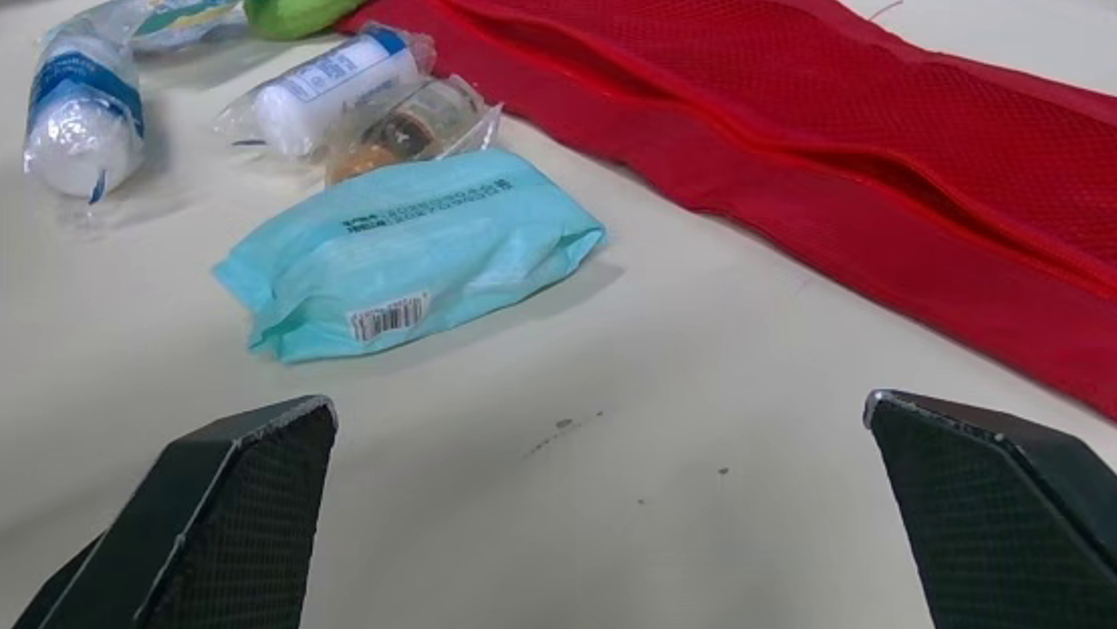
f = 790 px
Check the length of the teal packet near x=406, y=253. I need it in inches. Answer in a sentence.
I'd say 3.6 inches.
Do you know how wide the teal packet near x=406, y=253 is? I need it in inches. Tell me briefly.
1.9 inches wide.
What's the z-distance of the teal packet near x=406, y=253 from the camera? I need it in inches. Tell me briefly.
Close to 7.9 inches.
